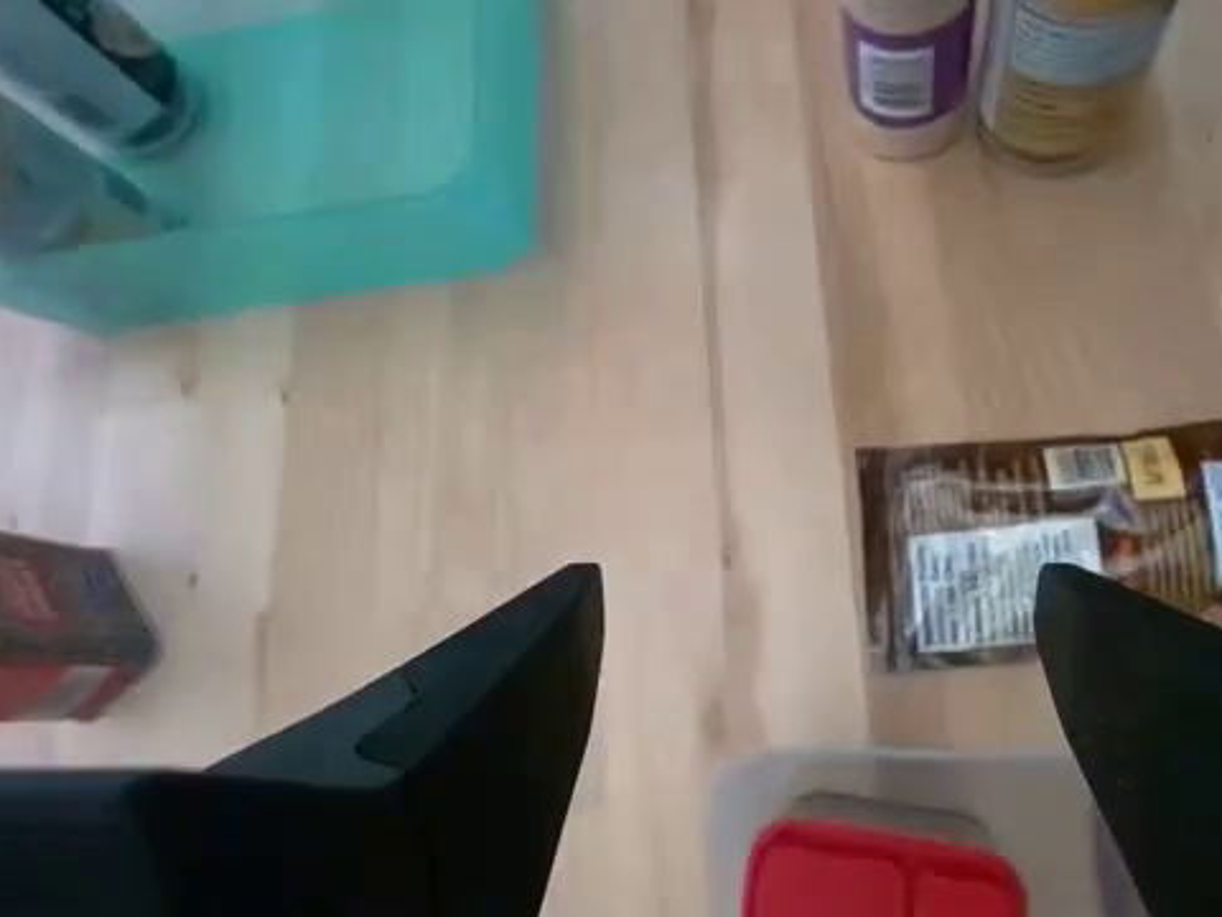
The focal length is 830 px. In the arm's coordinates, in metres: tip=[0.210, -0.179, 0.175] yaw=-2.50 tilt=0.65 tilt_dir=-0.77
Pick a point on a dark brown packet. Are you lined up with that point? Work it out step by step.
Dark brown packet: pixel (1065, 531)
Going straight down, the gripper lands at: (832, 674)
Error right in the picture ~ 0.080 m
Error up in the picture ~ 0.045 m
Picture right, in the arm's axes = (cos(yaw), sin(yaw)) = (cos(-2.50), sin(-2.50)) = (-0.801, -0.598)
Picture up, in the arm's axes = (-sin(yaw), cos(yaw)) = (0.598, -0.801)
Move = error right * picture right + error up * picture up = 0.080 * (-0.801, -0.598) + 0.045 * (0.598, -0.801) = (-0.037, -0.084) m
New position = tip + move = (0.210, -0.179) + (-0.037, -0.084) = (0.173, -0.263) m
Distance to move = sqrt((-0.037)**2 + (-0.084)**2) = 0.092 m
Lined up (within 0.02 m)? 0.092 >= 0.02, so no
